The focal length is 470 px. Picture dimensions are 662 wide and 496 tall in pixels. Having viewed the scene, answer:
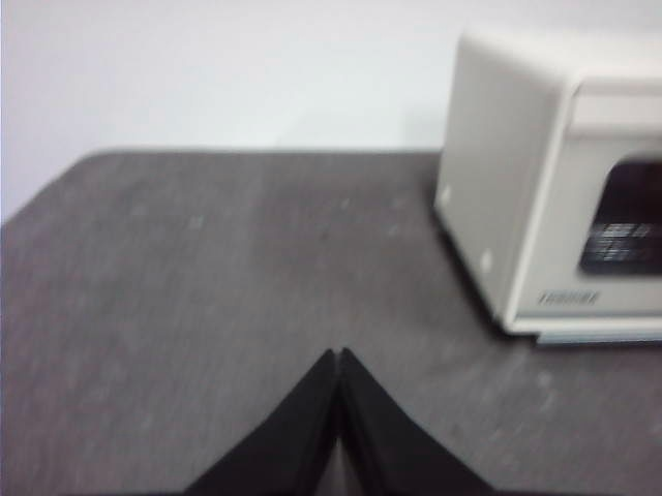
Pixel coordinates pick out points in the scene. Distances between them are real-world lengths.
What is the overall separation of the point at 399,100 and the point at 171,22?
0.332 m

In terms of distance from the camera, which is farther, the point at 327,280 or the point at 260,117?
the point at 260,117

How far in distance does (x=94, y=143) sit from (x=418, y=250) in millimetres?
524

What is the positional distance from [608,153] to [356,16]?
474 mm

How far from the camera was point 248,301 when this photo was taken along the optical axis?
1.311 feet

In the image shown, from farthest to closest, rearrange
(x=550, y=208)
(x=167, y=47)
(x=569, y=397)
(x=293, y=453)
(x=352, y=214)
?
(x=167, y=47) → (x=352, y=214) → (x=569, y=397) → (x=550, y=208) → (x=293, y=453)

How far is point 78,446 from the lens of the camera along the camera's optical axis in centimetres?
27.6

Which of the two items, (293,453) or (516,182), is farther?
(516,182)

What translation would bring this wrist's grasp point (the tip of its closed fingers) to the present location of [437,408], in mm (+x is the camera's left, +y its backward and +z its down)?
(-63, -183, 75)

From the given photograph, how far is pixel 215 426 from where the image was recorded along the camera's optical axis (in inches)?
11.43

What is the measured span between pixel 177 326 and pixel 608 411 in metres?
0.312

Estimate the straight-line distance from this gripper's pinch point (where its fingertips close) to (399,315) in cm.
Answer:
27.1

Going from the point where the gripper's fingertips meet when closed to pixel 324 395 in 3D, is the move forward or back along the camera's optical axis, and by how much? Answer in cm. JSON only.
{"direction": "back", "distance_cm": 2.7}

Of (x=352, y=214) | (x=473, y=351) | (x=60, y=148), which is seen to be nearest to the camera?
(x=473, y=351)

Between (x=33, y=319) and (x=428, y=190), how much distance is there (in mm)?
450

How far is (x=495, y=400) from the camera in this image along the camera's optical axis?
31.3 cm

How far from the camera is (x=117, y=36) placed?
0.635m

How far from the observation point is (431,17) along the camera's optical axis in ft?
2.114

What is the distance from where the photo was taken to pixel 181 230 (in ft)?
1.647

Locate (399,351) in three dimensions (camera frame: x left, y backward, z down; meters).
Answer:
(-0.046, -0.351, 0.077)

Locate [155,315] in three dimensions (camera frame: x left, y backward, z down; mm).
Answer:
(148, -380, 54)

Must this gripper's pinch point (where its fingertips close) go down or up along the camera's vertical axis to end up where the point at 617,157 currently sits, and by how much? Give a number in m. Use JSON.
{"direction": "up", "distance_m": 0.081}

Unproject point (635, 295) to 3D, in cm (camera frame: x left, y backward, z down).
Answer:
(-20.5, -32.6, 3.2)

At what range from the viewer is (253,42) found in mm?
649

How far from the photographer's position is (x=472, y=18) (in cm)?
64.8

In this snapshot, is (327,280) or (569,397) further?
(327,280)

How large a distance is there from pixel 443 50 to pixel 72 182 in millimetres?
531
